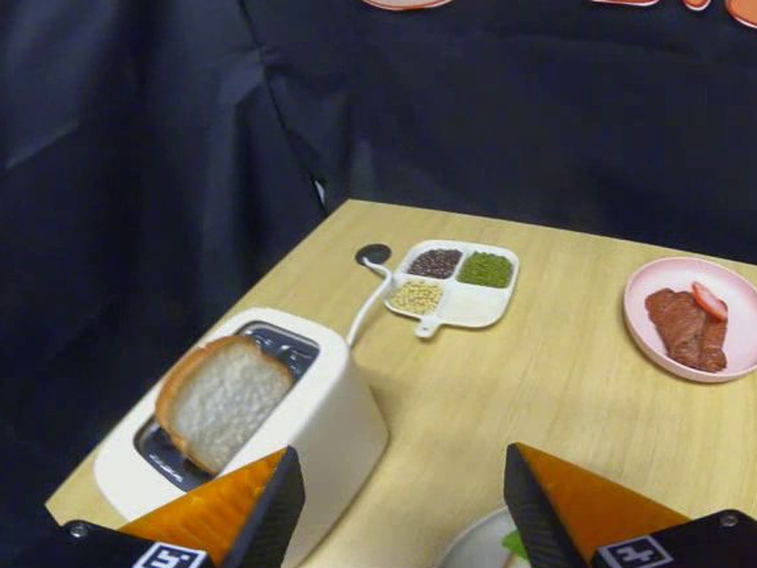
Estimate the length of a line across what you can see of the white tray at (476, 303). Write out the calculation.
Real span ≈ 15.4 cm
Opposite edges: (392, 282), (509, 298)
Span in pixels = √((509 − 392)² + (298 − 282)²) = 118 px
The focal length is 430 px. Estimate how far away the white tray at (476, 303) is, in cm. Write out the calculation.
Depth = focal length × real span ÷ span in pixels = 430 × 15.4 ÷ 118 = 56.1 cm
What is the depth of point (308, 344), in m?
0.302
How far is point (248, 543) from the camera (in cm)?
7.7
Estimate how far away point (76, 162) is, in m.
0.625
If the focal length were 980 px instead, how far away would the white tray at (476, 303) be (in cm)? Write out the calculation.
Depth = focal length × real span ÷ span in pixels = 980 × 15.4 ÷ 118 = 127.9 cm
